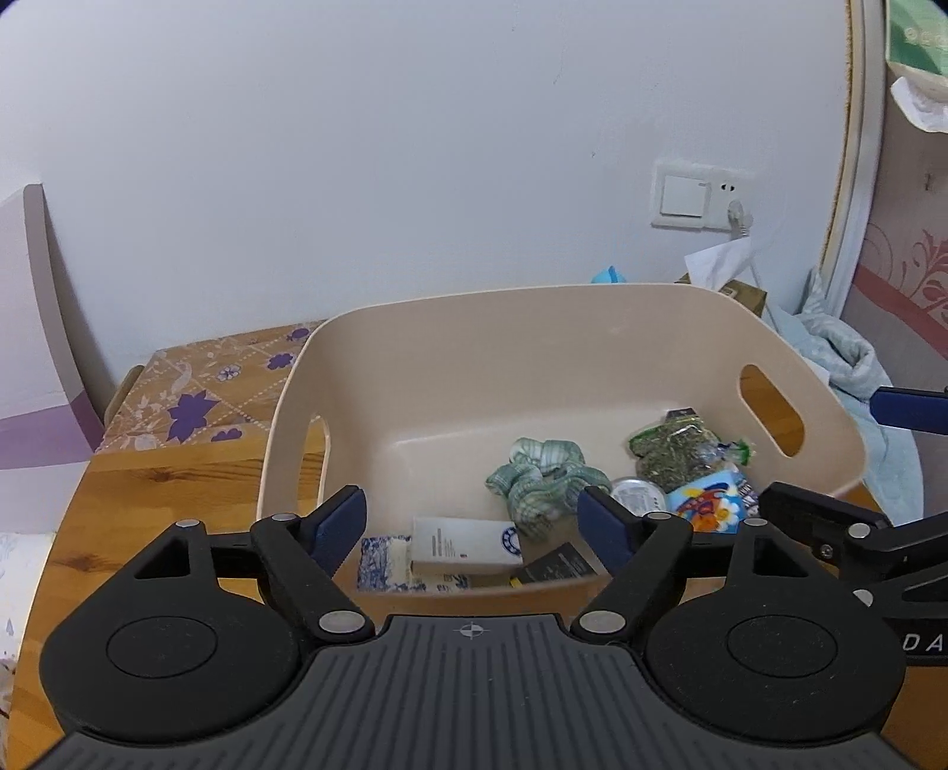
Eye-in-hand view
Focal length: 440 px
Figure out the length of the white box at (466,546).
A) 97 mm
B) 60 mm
B
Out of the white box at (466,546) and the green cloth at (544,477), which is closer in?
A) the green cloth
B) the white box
B
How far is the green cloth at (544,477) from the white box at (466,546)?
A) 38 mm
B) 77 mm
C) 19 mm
B
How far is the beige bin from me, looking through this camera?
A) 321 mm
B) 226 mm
A
